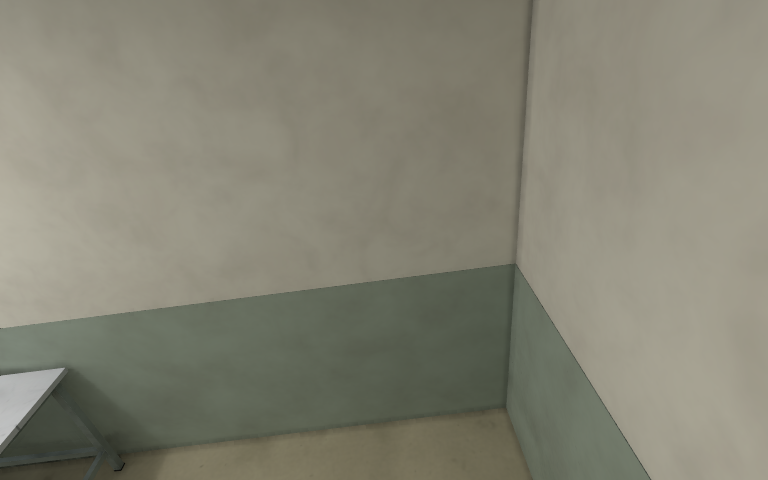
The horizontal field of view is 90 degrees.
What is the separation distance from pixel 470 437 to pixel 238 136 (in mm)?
1983

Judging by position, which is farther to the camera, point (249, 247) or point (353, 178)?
point (249, 247)

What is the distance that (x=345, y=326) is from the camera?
195.7 centimetres

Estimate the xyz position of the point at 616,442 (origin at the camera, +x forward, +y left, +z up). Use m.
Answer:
(1.111, -0.665, -0.579)

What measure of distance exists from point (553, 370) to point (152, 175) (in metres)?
1.745

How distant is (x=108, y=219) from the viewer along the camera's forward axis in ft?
5.262

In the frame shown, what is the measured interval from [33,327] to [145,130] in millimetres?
1222

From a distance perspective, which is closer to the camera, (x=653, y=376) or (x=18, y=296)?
(x=653, y=376)

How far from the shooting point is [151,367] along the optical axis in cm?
202.9

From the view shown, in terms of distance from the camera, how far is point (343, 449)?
223.6 cm

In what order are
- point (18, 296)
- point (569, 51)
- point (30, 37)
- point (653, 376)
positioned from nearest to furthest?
point (653, 376)
point (569, 51)
point (30, 37)
point (18, 296)

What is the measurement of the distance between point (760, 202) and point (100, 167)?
6.265 ft

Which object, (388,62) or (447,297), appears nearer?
(388,62)

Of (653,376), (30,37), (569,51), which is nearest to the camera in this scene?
(653,376)

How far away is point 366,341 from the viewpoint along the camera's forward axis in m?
2.015

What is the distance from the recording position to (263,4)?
1.257 metres

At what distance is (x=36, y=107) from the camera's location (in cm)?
137.6

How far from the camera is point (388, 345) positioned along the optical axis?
203.7 cm

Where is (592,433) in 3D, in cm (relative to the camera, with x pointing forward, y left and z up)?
(125.3, -67.3, -62.5)

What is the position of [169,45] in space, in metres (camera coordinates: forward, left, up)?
(1.301, 0.719, 0.652)

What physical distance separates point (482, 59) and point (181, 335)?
184.1cm

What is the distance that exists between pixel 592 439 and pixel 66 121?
2124 mm

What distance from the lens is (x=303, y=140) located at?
1.483 metres
